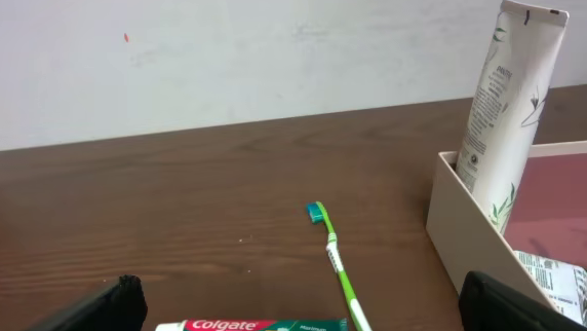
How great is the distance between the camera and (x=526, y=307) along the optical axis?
0.230ft

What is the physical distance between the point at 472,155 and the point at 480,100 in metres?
0.042

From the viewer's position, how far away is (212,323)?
0.256 metres

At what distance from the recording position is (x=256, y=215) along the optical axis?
393 millimetres

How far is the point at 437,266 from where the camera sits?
1.004 ft

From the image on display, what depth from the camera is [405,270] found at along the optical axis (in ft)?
1.002

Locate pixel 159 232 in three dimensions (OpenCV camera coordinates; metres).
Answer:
(-0.154, 0.077, 0.380)

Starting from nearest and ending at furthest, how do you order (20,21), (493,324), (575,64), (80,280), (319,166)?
(493,324), (80,280), (319,166), (20,21), (575,64)

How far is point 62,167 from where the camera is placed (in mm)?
534

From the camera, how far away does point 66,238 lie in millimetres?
383

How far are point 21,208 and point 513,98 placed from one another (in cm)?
56.9

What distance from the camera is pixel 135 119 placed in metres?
0.602

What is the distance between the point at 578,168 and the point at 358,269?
0.748ft

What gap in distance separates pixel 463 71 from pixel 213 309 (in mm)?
584

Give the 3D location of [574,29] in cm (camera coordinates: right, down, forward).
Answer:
(50.0, -24.2, 59.2)

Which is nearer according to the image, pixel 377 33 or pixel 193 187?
pixel 193 187

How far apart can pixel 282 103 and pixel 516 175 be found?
0.433 meters

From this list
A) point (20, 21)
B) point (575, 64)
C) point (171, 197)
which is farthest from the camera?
point (575, 64)

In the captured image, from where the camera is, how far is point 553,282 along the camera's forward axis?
0.237 meters

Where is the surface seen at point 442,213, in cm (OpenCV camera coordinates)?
(13.4, 4.3, 29.7)

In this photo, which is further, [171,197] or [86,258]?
[171,197]

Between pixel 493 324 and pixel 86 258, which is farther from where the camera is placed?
pixel 86 258

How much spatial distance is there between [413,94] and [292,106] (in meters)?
0.227
